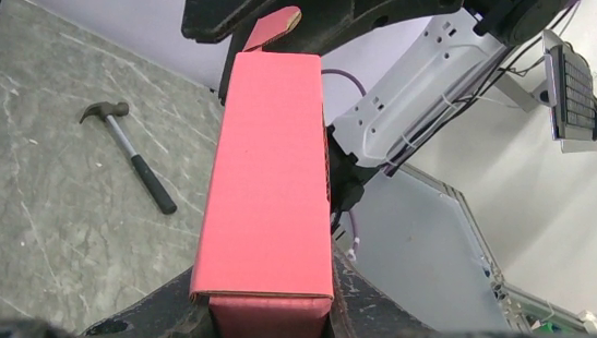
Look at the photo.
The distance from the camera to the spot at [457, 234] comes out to 96 centimetres.
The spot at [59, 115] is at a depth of 54 centimetres.
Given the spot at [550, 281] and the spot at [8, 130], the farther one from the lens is the spot at [550, 281].
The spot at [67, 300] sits 39 centimetres from the camera.
